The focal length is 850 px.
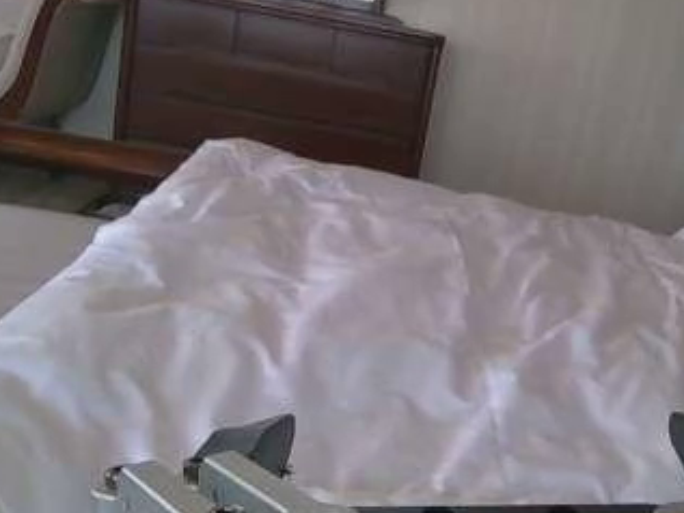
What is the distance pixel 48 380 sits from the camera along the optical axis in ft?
2.167

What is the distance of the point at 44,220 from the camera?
1.613m

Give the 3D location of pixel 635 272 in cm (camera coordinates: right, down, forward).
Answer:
(47.6, 2.6, 134.0)

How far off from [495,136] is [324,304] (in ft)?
9.041

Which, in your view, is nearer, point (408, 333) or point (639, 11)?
point (408, 333)

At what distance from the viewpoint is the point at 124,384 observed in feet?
2.269

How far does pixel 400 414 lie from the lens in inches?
29.61

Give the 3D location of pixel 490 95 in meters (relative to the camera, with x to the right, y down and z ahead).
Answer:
(0.624, -0.670, 3.494)

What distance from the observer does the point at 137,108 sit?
3.132m

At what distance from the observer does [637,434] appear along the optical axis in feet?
2.511

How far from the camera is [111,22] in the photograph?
10.512 ft

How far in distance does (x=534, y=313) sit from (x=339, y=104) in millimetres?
2163

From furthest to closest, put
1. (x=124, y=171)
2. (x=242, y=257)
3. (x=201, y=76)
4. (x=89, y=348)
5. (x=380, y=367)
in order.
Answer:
(x=201, y=76)
(x=124, y=171)
(x=242, y=257)
(x=380, y=367)
(x=89, y=348)

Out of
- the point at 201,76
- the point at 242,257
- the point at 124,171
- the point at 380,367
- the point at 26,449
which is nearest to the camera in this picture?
the point at 26,449

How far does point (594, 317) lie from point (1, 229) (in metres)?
1.032

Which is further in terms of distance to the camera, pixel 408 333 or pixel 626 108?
pixel 626 108

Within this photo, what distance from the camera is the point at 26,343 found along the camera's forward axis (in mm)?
702

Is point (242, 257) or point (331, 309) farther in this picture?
point (242, 257)

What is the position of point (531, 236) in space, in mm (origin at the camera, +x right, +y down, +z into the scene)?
(325, -35, 1426)

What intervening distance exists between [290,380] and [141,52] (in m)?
2.536

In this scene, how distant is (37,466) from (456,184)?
3.146m

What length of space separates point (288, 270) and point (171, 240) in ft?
0.466

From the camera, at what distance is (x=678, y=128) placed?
3.512 metres
